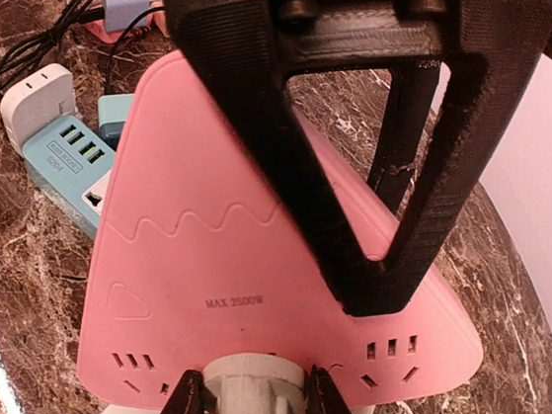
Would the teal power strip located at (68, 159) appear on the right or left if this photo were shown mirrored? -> right
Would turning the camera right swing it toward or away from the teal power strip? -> away from
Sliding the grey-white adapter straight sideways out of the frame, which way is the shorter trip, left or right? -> left
